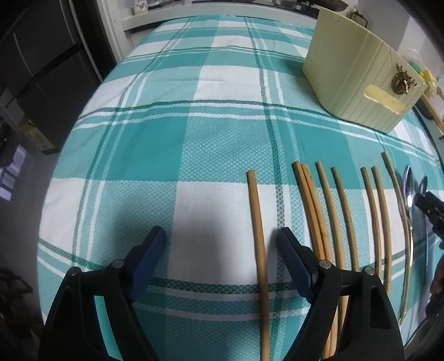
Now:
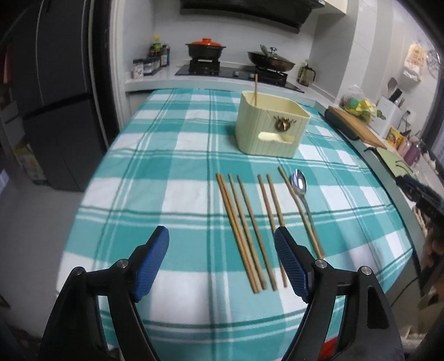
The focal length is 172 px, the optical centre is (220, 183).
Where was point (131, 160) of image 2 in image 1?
[107, 130]
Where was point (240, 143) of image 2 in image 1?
[323, 94]
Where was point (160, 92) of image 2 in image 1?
[172, 22]
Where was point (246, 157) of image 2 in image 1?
[337, 123]
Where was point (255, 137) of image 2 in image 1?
[358, 92]
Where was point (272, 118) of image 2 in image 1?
[394, 67]
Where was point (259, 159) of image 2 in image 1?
[355, 130]
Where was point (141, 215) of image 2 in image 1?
hidden
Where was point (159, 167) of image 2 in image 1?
[158, 145]
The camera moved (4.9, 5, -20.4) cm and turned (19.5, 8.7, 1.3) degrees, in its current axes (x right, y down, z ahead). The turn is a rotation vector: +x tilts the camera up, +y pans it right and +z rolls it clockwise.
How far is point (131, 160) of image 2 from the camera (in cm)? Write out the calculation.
Same point in image 1: (107, 130)
Lens distortion: too large to triangulate
Depth by eye ≈ 34.8 cm
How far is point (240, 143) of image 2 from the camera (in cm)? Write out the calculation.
Same point in image 1: (323, 94)
Lens distortion: too large to triangulate
Depth by eye ≈ 41.0 cm
